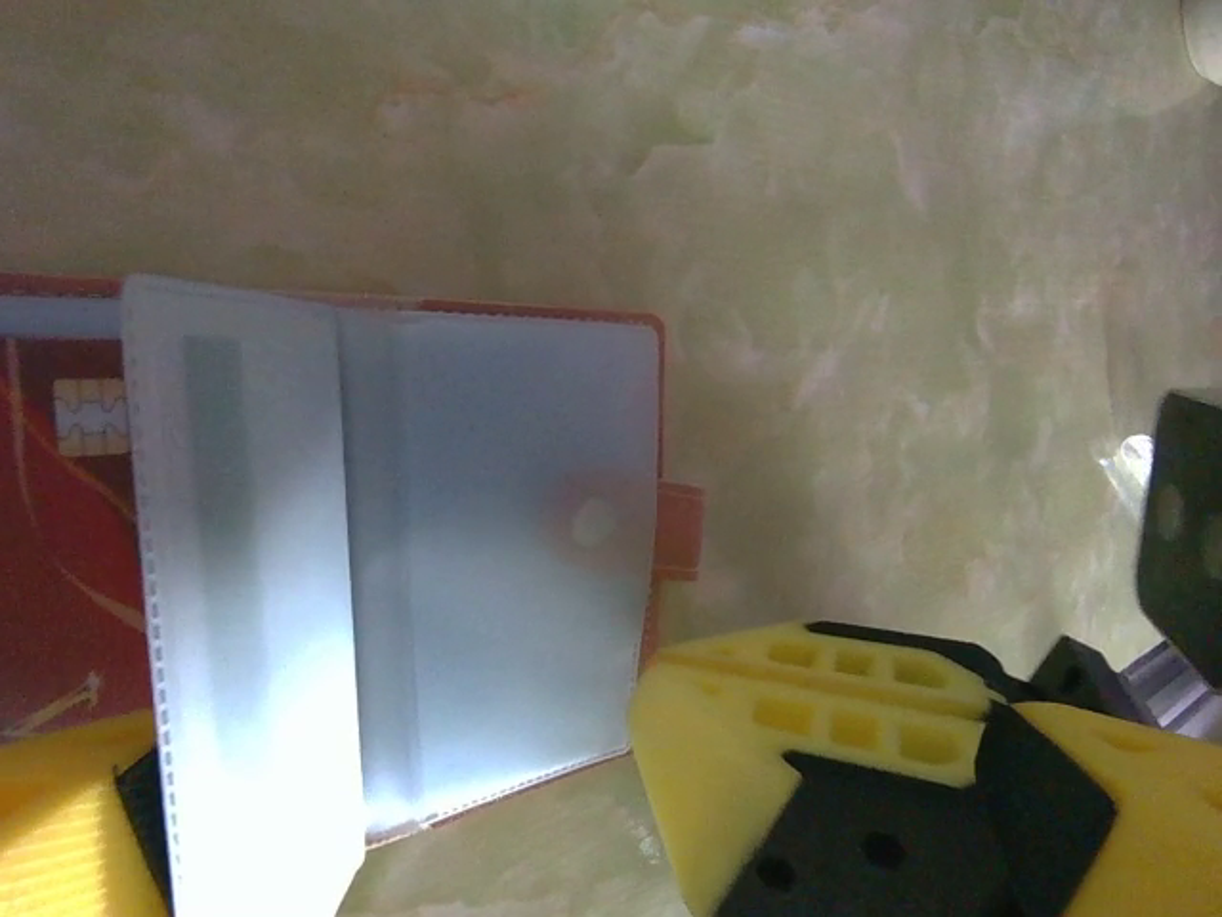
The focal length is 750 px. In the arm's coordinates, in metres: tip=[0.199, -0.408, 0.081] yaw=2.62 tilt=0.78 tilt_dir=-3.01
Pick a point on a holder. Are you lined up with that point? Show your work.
Holder: at (499, 554)
Going straight down, the gripper lands at: (444, 604)
Offset right in the picture ≈ 0.010 m
Offset up in the picture ≈ 0.008 m
Picture right, in the arm's axes = (cos(yaw), sin(yaw)) = (cos(2.62), sin(2.62)) = (-0.867, 0.498)
Picture up, in the arm's axes = (-sin(yaw), cos(yaw)) = (-0.498, -0.867)
Move = offset right · picture right + offset up · picture up = 0.010 · (-0.867, 0.498) + 0.008 · (-0.498, -0.867) = (-0.013, -0.002) m
New position = tip + move = (0.199, -0.408) + (-0.013, -0.002) = (0.186, -0.410) m
Distance to move = √((-0.013)² + (-0.002)²) = 0.013 m
Lined up (within 0.02 m)? 0.013 < 0.02, so yes
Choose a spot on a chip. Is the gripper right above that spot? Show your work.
Chip: at (90, 417)
Going straight down, the gripper lands at: (444, 604)
Offset right in the picture ≈ -0.052 m
Offset up in the picture ≈ 0.035 m
Picture right, in the arm's axes = (cos(yaw), sin(yaw)) = (cos(2.62), sin(2.62)) = (-0.867, 0.498)
Picture up, in the arm's axes = (-sin(yaw), cos(yaw)) = (-0.498, -0.867)
Move = offset right · picture right + offset up · picture up = -0.052 · (-0.867, 0.498) + 0.035 · (-0.498, -0.867) = (0.028, -0.056) m
New position = tip + move = (0.199, -0.408) + (0.028, -0.056) = (0.227, -0.464) m
Distance to move = √(0.028² + (-0.056)²) = 0.063 m
Lined up (within 0.02 m)? 0.063 ≥ 0.02, so no
